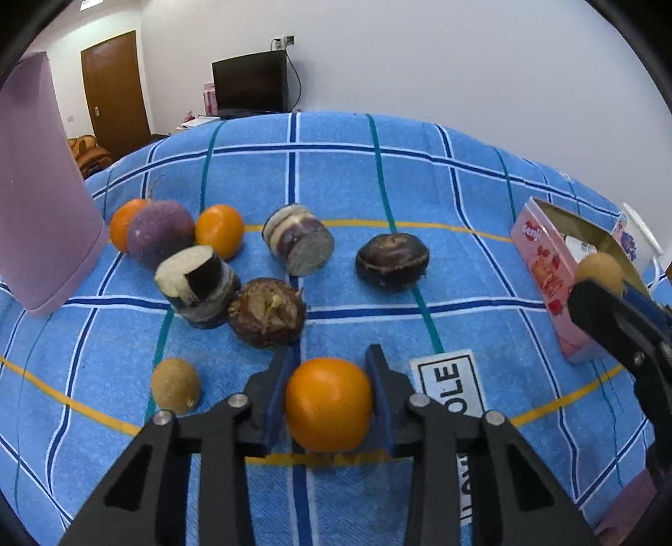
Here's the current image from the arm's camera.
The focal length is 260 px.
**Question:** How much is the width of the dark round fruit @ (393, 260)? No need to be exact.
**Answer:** 4 cm

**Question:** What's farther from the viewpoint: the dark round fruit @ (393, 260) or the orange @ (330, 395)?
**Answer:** the dark round fruit

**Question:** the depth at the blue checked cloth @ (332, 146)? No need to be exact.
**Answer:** 21 cm

